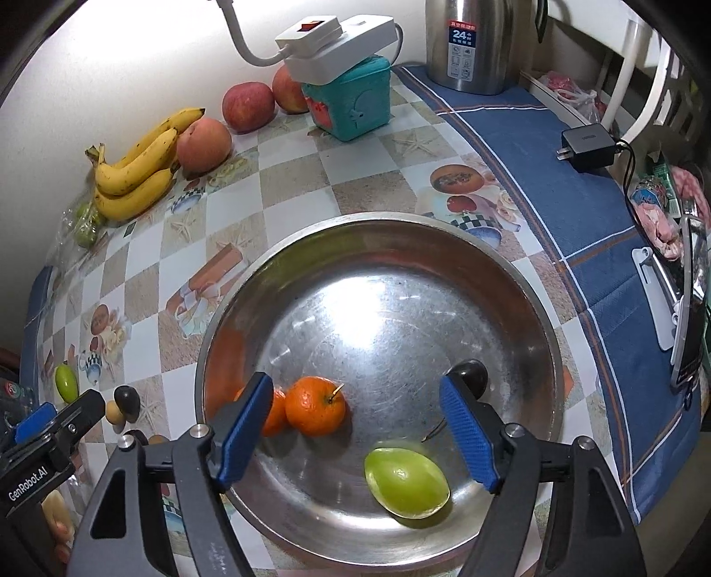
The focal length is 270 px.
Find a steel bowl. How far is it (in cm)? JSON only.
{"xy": [373, 303], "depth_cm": 18.9}
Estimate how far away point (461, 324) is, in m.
0.175
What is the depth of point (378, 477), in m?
0.127
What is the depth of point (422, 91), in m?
0.278
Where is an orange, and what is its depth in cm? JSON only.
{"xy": [314, 413], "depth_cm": 14.0}
